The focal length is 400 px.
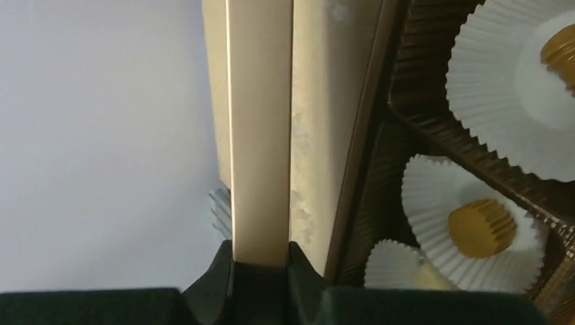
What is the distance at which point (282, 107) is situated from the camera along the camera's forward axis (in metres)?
0.097

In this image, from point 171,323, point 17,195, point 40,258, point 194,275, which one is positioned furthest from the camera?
point 194,275

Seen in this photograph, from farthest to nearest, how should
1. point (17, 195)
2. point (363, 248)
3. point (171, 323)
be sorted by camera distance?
point (17, 195) → point (363, 248) → point (171, 323)

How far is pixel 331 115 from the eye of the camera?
32.2cm

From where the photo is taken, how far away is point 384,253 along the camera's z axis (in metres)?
0.259

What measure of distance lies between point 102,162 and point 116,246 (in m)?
0.137

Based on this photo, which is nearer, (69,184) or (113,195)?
(69,184)

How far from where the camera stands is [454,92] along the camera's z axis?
179 millimetres

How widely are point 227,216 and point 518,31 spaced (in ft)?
1.709

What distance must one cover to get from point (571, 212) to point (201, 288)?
0.406ft

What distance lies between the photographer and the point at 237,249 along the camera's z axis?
10.9 centimetres

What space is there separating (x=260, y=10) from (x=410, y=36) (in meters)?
0.106

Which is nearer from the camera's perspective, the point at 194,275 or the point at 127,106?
the point at 127,106

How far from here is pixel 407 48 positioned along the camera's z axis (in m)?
0.177

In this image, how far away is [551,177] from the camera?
148mm

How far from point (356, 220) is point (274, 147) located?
15.2 cm

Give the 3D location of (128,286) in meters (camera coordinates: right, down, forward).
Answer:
(-0.262, 0.203, 0.645)

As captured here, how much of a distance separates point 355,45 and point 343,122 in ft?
0.200

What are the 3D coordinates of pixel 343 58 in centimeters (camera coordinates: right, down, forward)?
(4.0, -7.6, 29.0)

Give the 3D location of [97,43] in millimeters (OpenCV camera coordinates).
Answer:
(-238, -149, 478)

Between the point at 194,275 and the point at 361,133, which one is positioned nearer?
the point at 361,133

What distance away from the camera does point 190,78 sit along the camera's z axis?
0.558 meters

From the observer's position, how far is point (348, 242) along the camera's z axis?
252 mm
